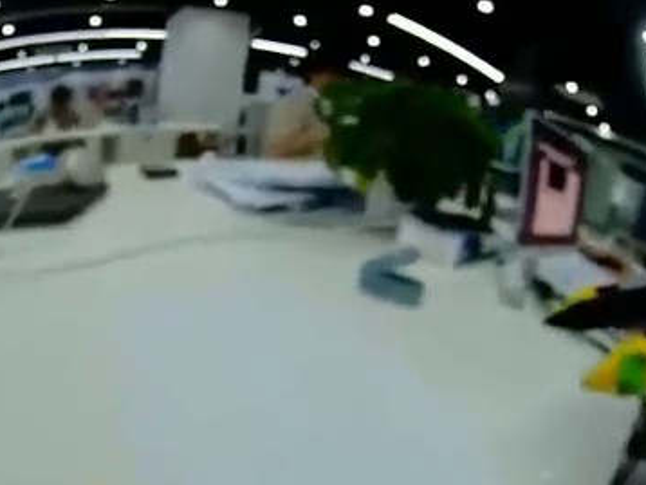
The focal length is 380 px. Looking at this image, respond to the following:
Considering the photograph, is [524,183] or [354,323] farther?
[524,183]

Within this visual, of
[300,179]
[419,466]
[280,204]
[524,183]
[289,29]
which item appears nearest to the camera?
[419,466]

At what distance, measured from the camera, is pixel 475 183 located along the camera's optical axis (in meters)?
0.589

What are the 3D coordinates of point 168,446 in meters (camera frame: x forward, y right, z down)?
(0.178, -0.085, 0.108)

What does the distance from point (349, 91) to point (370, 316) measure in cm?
36.8

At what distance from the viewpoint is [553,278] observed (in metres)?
0.541

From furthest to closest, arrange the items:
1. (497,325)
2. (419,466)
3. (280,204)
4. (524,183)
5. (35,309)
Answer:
(280,204), (524,183), (497,325), (35,309), (419,466)

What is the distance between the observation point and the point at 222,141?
4.110m

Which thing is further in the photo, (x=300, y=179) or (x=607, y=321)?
(x=300, y=179)

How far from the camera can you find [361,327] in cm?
33.7

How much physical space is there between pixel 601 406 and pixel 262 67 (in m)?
5.693

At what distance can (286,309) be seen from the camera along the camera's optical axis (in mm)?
346

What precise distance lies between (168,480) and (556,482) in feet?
0.794

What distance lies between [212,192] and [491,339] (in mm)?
579

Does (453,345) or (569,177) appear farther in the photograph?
(569,177)

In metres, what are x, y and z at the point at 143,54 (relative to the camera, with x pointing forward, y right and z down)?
(4.740, -2.490, -2.879)

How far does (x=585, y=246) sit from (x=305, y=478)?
1.037 m

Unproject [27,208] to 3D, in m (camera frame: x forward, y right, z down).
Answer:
(0.488, -0.464, -0.083)

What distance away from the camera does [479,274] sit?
1.753 ft

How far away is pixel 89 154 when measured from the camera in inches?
25.18

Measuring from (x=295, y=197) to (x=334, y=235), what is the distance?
0.120 m

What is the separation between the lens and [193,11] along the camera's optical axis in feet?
14.382

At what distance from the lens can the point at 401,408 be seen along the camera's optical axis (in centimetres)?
24.1
